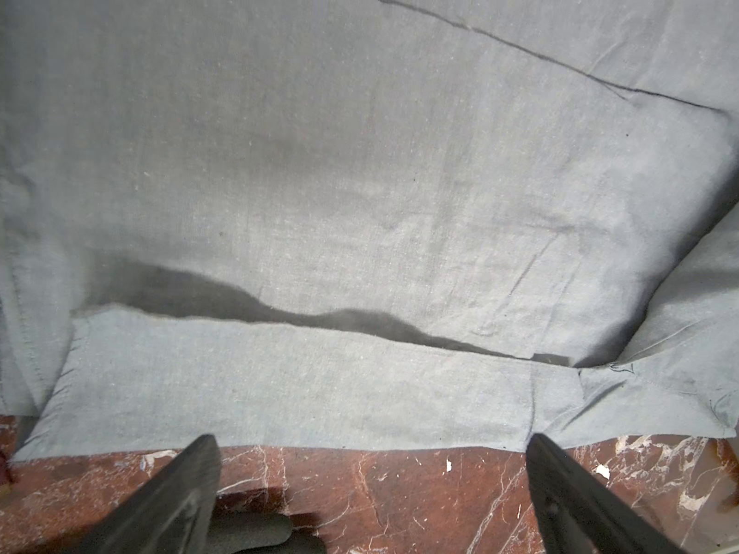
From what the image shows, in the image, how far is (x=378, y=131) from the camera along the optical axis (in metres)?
0.170

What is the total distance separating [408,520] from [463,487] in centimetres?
5.2

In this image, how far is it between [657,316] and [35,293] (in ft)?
1.300

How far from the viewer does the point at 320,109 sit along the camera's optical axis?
0.160m

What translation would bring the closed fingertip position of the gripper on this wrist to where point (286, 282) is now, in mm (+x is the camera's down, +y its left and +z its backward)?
(-48, 47, -80)

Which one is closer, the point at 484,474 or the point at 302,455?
the point at 302,455

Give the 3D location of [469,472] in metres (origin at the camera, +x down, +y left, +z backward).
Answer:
(0.151, -0.083, -0.256)

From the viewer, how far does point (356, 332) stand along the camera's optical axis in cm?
19.1

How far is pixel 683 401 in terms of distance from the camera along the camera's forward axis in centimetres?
29.2

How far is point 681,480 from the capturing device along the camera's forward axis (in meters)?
0.361

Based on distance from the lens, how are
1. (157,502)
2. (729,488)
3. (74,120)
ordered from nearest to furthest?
1. (157,502)
2. (74,120)
3. (729,488)

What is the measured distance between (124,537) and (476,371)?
0.209 metres

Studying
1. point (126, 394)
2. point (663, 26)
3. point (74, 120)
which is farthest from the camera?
point (663, 26)

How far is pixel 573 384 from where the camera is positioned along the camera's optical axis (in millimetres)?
257

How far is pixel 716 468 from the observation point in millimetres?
379

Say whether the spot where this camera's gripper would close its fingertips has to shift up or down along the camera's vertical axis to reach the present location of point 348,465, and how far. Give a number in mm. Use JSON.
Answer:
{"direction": "down", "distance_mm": 75}

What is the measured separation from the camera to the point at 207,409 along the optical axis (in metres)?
0.178

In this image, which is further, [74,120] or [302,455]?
[302,455]

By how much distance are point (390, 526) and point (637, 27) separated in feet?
1.205

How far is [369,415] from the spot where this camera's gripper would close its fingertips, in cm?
11.7

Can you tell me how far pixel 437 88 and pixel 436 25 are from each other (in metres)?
0.028

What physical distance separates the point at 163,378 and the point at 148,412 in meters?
0.021

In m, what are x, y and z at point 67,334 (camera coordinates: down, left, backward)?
(0.026, 0.146, -0.151)

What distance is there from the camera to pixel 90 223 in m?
0.144

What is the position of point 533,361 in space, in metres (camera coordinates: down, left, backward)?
(0.061, -0.128, -0.241)

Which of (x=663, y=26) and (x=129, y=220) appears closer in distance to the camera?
(x=129, y=220)

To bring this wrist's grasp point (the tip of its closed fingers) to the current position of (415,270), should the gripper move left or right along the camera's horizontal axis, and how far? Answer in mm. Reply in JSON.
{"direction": "right", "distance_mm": 29}
